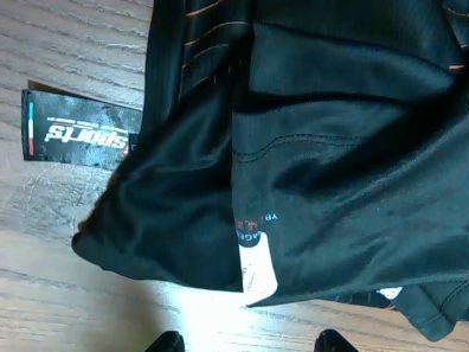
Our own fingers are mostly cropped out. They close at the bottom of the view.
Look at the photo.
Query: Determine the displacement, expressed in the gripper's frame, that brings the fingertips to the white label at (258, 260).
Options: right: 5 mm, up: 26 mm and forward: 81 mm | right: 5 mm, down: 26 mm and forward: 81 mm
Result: right: 5 mm, down: 26 mm and forward: 81 mm
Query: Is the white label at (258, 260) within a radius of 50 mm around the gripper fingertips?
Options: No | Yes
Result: No
